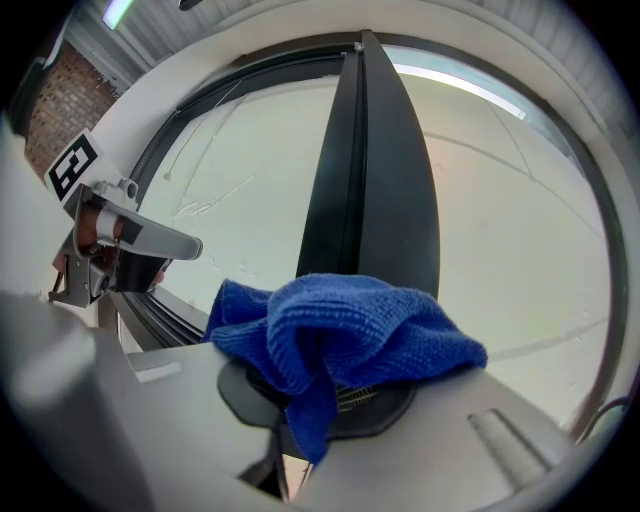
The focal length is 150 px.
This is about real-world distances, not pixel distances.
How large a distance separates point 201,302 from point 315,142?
0.380 m

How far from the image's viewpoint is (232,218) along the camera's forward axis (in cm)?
25.6

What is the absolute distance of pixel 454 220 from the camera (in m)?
0.184

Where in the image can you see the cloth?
(341,335)

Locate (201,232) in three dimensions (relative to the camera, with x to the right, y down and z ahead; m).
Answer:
(-0.245, -0.043, 0.266)

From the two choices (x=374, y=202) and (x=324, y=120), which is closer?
(x=374, y=202)

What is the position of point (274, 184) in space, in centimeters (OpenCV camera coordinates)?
(-8.2, -12.4, 25.4)

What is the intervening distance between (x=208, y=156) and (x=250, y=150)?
6.38 inches

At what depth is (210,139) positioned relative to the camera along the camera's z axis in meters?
0.351

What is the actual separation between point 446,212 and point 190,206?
522 millimetres

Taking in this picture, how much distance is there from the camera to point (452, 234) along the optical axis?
18.1 cm

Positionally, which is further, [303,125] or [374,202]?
[303,125]

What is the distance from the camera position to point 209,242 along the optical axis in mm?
256

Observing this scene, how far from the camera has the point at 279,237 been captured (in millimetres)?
230

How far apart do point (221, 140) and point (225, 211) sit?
27.5 cm

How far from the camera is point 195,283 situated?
0.803 feet

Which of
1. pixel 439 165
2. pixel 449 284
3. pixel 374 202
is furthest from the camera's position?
pixel 439 165

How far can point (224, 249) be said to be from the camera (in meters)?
0.246
